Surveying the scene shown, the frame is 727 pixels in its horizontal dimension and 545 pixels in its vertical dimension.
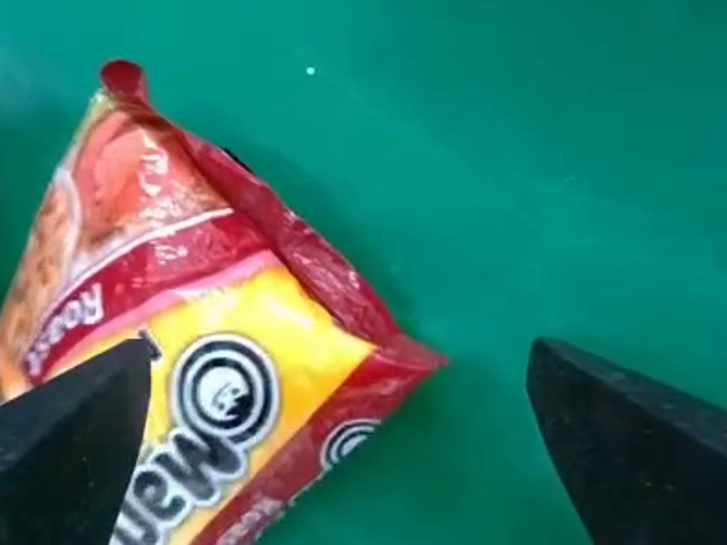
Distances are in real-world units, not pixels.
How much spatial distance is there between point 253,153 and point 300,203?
29mm

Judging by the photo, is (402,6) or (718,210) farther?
(402,6)

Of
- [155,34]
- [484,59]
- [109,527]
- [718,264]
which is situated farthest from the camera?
[155,34]

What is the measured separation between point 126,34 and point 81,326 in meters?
0.147

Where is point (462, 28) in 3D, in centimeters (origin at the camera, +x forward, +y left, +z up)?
(16.5, -2.6, 6.6)

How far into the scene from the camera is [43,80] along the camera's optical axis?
266mm

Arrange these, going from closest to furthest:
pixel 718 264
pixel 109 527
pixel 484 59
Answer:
1. pixel 109 527
2. pixel 718 264
3. pixel 484 59

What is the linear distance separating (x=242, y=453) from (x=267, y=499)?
0.043ft

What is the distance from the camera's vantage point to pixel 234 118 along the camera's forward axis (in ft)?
0.645

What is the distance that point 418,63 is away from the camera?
6.63 inches

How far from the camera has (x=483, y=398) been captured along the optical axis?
0.137m

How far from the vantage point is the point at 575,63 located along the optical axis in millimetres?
147

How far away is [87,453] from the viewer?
7.5 cm

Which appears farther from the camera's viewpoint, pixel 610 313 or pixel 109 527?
pixel 610 313

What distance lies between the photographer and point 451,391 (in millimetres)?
140

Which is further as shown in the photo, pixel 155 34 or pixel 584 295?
pixel 155 34

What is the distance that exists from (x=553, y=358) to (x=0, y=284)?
9.10 inches

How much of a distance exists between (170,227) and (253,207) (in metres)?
0.021

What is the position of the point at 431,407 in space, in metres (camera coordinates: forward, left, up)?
(0.141, -0.015, -0.031)

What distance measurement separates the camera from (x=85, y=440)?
74 millimetres

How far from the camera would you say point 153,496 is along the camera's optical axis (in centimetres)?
13.2

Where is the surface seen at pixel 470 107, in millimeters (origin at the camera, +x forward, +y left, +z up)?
(157, -27, 42)

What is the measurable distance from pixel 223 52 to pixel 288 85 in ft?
0.119
